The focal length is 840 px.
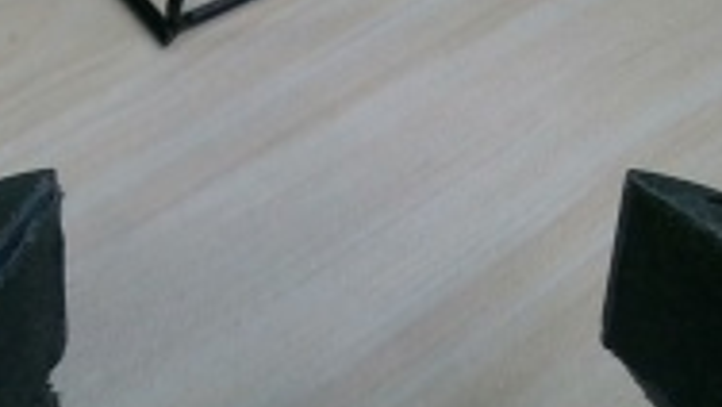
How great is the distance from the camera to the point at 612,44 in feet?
0.667

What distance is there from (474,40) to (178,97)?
2.78 inches

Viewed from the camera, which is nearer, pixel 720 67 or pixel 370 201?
pixel 370 201

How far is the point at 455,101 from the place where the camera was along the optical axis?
18.7 centimetres

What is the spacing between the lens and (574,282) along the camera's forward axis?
0.167 m

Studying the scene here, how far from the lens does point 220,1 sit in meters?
0.190

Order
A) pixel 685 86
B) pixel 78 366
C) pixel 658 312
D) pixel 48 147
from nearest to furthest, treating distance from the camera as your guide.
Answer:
pixel 658 312, pixel 78 366, pixel 48 147, pixel 685 86

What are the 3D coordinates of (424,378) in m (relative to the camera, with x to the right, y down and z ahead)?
(0.011, 0.031, 0.151)

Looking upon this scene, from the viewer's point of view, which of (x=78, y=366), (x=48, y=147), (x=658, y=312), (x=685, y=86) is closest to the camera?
(x=658, y=312)

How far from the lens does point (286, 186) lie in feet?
0.552

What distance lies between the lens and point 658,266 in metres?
0.095

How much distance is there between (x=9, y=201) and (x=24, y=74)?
10.0 centimetres

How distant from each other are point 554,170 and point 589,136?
0.013m

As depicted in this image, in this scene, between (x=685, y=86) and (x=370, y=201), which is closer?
(x=370, y=201)

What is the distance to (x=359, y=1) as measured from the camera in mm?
199

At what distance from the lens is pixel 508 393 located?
15.2cm

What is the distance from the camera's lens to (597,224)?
17.5cm

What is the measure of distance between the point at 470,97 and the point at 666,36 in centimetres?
5.5

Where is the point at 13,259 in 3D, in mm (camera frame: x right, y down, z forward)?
(-34, 5, 77)

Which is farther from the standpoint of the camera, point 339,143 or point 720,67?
point 720,67

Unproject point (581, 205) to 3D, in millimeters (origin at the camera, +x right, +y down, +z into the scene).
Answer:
(44, 0, 177)

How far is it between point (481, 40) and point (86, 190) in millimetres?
97

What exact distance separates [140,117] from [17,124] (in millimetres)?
25
